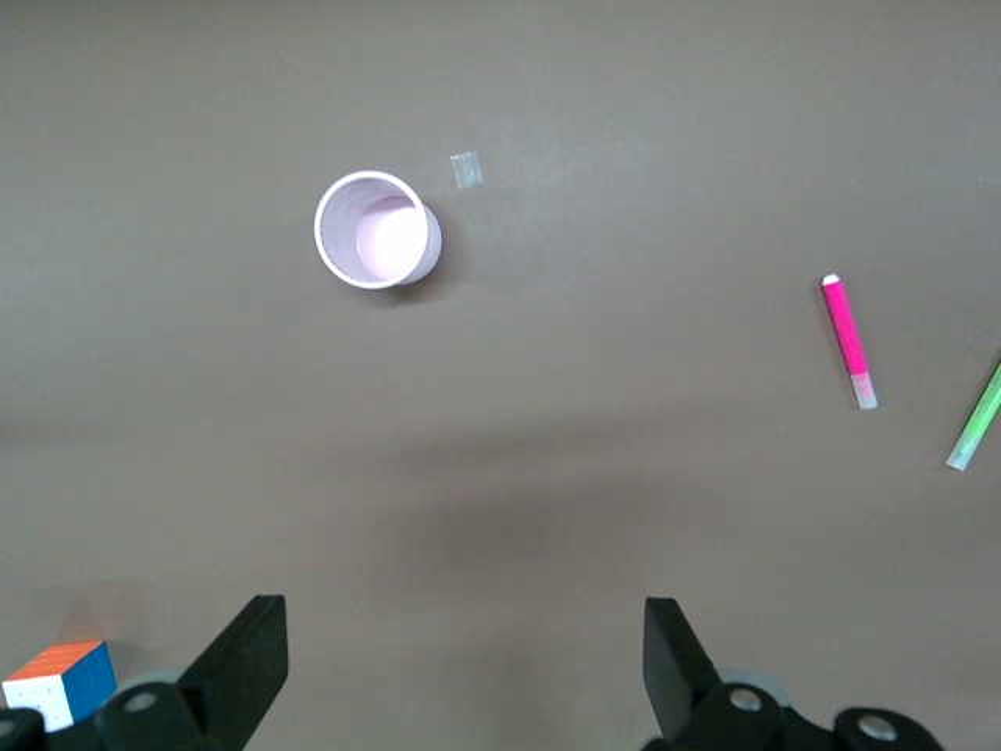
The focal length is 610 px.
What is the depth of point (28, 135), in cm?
55.3
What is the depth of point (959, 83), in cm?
51.9
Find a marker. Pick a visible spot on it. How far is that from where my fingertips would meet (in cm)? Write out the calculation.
Where the fingertips would meet: pixel (467, 611), depth ≈ 16.4 cm
Marker: pixel (835, 296), depth ≈ 55.2 cm
Forward = object depth - fingertip depth = 55.2 - 16.4 = 38.8 cm
Right of the fingertips ≈ 31.3 cm
Down from the fingertips ≈ -14.1 cm
Distance = √(forward² + right² + down²) = √(38.8² + 31.3² + (-14.1)²) = 51.8 cm
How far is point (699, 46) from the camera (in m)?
0.519
